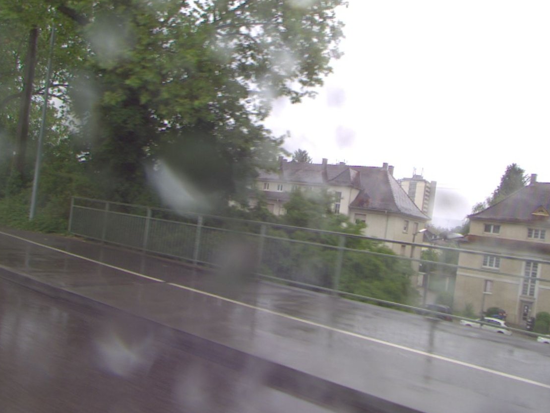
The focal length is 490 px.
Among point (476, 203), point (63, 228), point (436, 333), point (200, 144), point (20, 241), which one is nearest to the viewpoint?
point (436, 333)

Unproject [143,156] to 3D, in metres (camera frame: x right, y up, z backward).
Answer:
(-4.33, 1.56, -16.35)

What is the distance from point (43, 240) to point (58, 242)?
430mm

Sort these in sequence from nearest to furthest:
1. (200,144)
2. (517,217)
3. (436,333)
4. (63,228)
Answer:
(436,333)
(200,144)
(63,228)
(517,217)

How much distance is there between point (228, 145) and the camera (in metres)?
15.5

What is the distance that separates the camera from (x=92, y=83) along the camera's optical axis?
582 inches

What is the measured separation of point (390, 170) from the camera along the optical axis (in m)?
63.8

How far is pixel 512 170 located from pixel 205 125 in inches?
2822

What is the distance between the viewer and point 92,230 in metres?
17.2

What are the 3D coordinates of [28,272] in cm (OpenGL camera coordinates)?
(-442, -115, -888)

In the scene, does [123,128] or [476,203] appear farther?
[476,203]

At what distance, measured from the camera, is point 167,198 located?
50.4 ft

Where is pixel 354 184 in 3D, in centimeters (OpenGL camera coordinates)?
(953, 253, -5863)

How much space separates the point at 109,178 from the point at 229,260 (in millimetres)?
5355

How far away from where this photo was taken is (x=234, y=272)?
13.6 metres

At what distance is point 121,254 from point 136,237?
196 centimetres

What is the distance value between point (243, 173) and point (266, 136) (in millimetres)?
1863

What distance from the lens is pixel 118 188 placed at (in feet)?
54.5

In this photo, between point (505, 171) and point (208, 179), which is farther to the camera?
point (505, 171)

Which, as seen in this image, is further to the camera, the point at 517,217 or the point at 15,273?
the point at 517,217

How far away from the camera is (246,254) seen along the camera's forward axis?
45.5ft

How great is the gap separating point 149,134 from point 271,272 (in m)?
6.41

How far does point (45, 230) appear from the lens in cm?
1718
